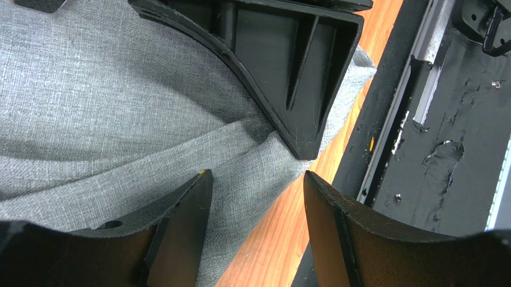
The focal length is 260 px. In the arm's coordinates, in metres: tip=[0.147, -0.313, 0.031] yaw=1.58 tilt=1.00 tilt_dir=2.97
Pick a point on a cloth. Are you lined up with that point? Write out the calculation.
Cloth: at (130, 113)
Spot straight below the gripper: (257, 178)
Offset right in the picture ≈ -0.073 m
Offset up in the picture ≈ 0.038 m
Picture right, in the arm's axes = (cos(yaw), sin(yaw)) = (cos(1.58), sin(1.58)) = (-0.009, 1.000)
Picture up, in the arm's axes = (-sin(yaw), cos(yaw)) = (-1.000, -0.009)
Move = offset right * picture right + offset up * picture up = -0.073 * (-0.009, 1.000) + 0.038 * (-1.000, -0.009) = (-0.037, -0.073) m
Goal = tip + move = (0.147, -0.313) + (-0.037, -0.073) = (0.110, -0.386) m
Distance to move = sqrt((-0.037)^2 + (-0.073)^2) = 0.082 m
Lined up (within 0.02 m)? 0.082 >= 0.02, so no
